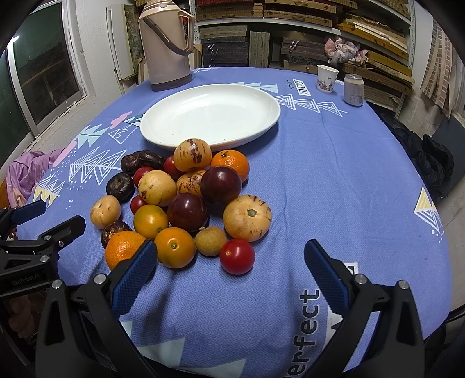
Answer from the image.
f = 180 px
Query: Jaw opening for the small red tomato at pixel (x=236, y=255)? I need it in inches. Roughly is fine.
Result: 1 inch.
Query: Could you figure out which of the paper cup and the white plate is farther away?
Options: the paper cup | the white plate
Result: the paper cup
